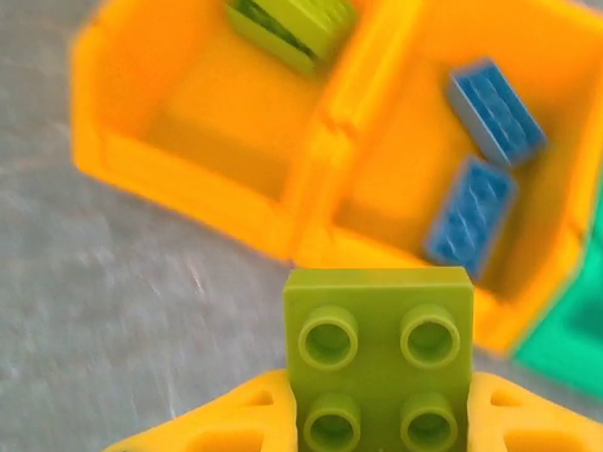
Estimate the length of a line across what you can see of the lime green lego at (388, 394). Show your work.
Physical size: about 2.8 cm
Edges: (295, 396), (469, 393)
Size in the image = sqrt((469 - 295)^2 + (396 - 393)^2) = 174 px
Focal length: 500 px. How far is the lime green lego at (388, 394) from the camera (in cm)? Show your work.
Distance from the camera = focal length * physical size / size in the image = 500 * 2.8 / 174 = 8.0 cm
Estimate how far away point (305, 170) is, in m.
0.221
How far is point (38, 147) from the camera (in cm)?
28.1
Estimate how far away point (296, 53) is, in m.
0.293
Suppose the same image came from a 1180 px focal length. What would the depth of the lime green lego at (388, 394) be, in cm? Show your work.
Distance from the camera = focal length * physical size / size in the image = 1180 * 2.8 / 174 = 19.0 cm
